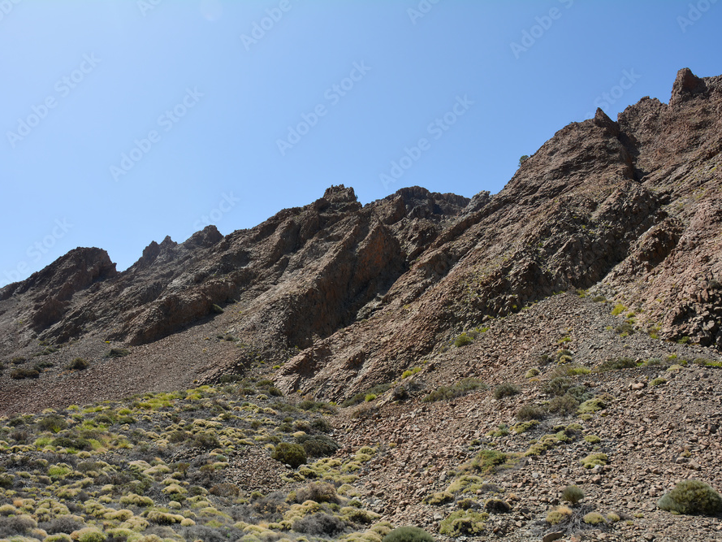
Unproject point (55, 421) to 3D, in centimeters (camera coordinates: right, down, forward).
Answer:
(-1811, 892, 2598)

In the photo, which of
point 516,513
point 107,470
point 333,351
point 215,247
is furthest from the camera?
point 215,247

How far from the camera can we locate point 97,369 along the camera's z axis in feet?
155

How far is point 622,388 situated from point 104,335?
61664mm

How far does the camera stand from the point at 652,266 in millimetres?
27496

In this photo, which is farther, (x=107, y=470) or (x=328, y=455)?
(x=328, y=455)

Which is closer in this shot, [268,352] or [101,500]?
[101,500]

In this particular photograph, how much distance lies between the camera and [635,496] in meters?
11.9

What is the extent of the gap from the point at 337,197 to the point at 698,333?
62.4 metres

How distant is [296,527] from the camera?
48.1 ft

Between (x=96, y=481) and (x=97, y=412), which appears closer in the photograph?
(x=96, y=481)

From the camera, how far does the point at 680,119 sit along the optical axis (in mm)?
47415

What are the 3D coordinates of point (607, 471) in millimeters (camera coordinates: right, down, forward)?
(7801, 6359, 13486)

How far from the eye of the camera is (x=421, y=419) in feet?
75.5

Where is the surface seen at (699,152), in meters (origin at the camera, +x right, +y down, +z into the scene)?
(30.19, -10.56, 37.75)

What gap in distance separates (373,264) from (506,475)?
4301 centimetres

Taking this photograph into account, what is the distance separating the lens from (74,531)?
12265 millimetres

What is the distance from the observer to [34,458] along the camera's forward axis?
1938cm

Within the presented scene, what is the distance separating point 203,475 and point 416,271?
3305 centimetres

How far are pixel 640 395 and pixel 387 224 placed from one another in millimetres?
52391

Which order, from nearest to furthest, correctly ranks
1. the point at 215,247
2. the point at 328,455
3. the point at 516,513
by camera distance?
1. the point at 516,513
2. the point at 328,455
3. the point at 215,247

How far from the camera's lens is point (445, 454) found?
717 inches

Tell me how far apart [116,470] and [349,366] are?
19.0 m
